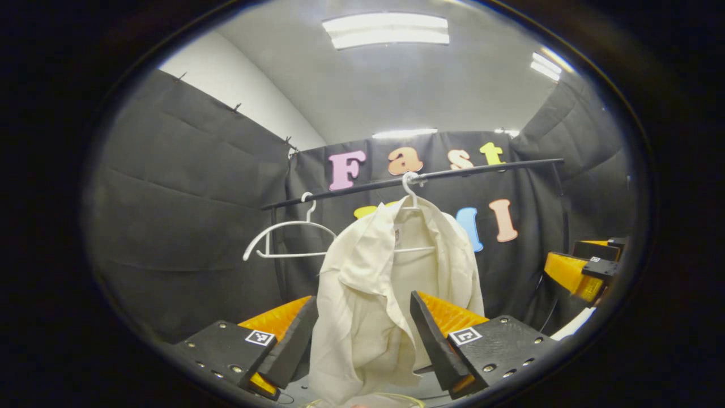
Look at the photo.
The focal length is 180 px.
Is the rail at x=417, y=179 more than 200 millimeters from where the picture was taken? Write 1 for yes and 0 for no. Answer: 1
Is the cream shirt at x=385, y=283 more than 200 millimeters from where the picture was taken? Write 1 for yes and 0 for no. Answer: 1
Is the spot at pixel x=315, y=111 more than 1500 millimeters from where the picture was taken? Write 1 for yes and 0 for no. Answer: 1
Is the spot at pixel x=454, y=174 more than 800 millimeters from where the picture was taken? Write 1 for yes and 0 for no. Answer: 0
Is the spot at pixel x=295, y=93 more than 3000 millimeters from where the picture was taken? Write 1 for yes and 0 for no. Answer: 0
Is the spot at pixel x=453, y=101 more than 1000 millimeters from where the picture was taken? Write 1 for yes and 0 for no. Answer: 1
